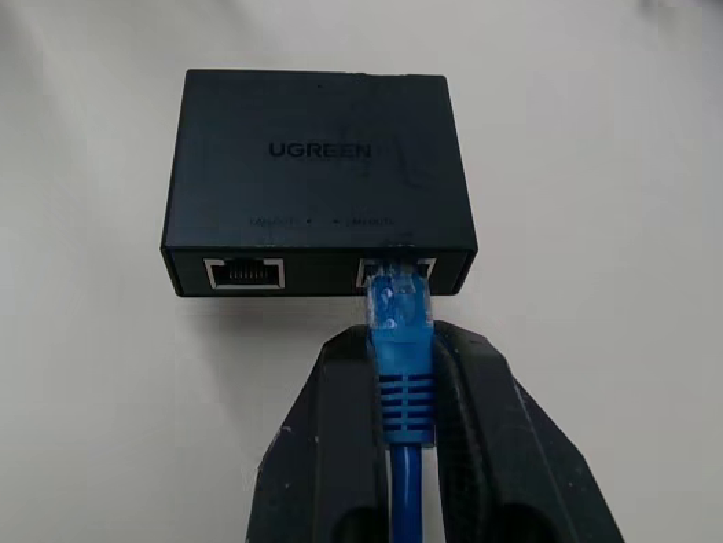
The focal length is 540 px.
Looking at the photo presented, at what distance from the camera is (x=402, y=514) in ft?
0.260

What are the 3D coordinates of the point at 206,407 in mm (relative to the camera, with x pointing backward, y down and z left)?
(-105, 27, 31)

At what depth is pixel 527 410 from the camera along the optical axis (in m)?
0.069

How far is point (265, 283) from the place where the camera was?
10.2cm

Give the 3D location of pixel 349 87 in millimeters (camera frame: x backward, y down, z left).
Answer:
(-116, -39, 3)

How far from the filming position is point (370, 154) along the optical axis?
107 mm

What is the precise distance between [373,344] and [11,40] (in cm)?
14.4

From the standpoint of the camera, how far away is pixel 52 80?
15.1 centimetres

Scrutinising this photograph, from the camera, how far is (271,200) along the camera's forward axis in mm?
98

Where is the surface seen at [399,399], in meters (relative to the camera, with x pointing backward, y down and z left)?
(-0.085, 0.020, -0.006)

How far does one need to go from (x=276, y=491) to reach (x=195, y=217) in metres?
0.052

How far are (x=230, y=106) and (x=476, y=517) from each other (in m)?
0.087

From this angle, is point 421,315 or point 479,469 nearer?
point 479,469

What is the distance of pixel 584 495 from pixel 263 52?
16.4cm

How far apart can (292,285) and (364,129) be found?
1.37 inches

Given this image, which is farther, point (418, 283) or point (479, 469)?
point (418, 283)

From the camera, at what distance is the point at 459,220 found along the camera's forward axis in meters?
0.102

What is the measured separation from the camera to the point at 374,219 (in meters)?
0.099

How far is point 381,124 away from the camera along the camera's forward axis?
0.367 feet

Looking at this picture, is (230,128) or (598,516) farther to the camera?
(230,128)
